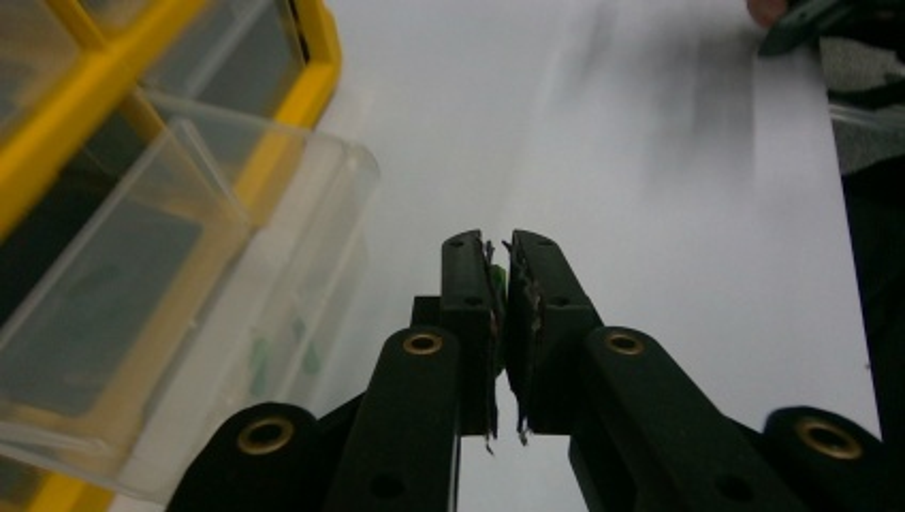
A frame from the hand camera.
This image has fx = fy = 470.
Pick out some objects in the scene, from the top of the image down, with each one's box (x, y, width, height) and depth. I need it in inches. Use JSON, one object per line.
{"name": "clear plastic bin", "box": [143, 0, 162, 117], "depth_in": 8.9}
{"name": "yellow storage rack", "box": [0, 0, 342, 512], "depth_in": 6.2}
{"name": "clear plastic bin", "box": [0, 96, 378, 405], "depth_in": 7.8}

